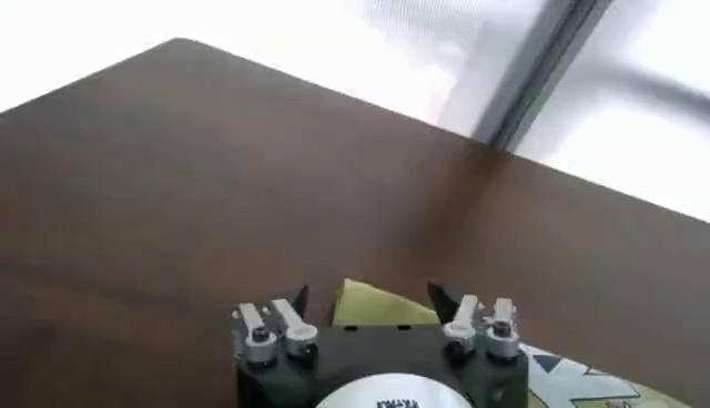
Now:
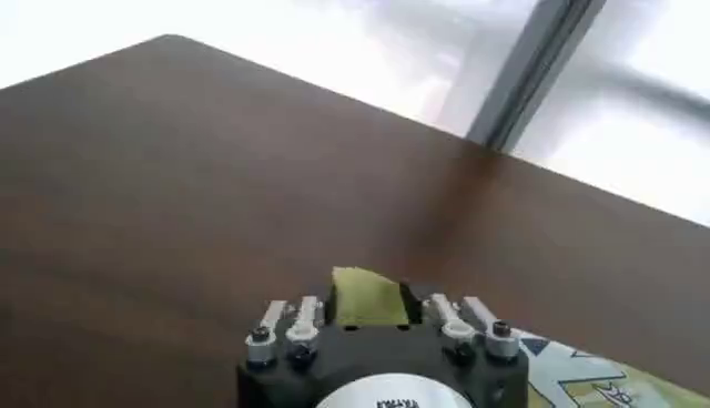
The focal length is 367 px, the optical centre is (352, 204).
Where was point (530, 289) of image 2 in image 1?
[540, 294]
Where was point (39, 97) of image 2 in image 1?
[54, 109]
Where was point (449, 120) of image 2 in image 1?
[453, 120]
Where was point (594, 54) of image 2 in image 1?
[599, 53]
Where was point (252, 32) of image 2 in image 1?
[256, 34]
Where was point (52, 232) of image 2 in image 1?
[77, 248]
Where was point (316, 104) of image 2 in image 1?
[324, 109]
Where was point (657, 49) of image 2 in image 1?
[662, 46]
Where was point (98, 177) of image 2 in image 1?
[117, 191]
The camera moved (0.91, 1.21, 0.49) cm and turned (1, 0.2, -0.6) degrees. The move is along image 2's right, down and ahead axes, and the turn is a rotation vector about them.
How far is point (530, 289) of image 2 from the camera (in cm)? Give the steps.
Same point in image 1: (540, 294)
Lens distortion: small
Without the rotation = (540, 294) rotated by (-1, -0.2, 0.6) degrees = (538, 303)
Shift in y = 303 - 289 = 14 px
Pixels from centre = 303 - 204 = 99 px
Depth = (focal length * move down - pixels from centre * move ahead) / shift = (367 * 1.21 - 99 * 0.49) / 14 = (444.07 - 48.51) / 14 = 395.56 / 14 = 28.3 cm
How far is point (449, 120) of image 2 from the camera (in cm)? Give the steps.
Same point in image 1: (453, 120)
Lens distortion: small
Without the rotation = (453, 120) rotated by (-1, -0.2, 0.6) degrees = (452, 128)
Shift in y = 128 - 120 = 8 px, too small to triangulate
Depth ≈ 70.6 cm
